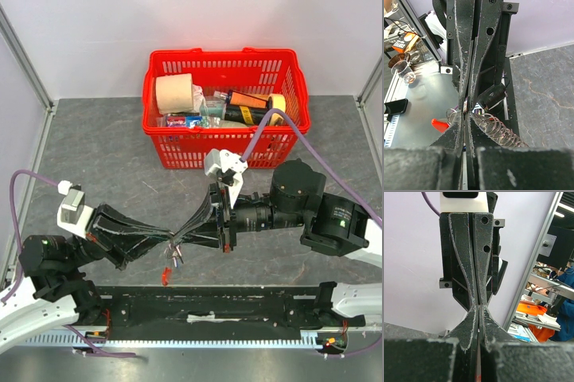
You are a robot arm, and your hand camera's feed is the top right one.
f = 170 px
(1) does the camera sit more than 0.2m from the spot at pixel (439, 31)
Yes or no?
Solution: Yes.
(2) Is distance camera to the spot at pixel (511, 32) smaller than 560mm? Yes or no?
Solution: No.
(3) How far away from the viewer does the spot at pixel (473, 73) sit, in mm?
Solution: 148mm.
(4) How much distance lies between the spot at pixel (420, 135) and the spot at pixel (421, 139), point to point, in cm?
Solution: 1.7cm.
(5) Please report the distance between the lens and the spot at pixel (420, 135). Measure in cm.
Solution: 64.1cm.
